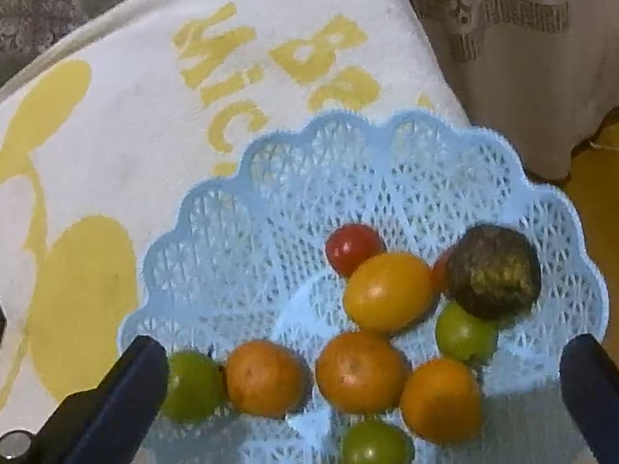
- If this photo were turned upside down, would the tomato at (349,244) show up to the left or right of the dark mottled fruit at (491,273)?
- right
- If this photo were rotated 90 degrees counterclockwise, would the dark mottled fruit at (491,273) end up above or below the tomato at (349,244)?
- above
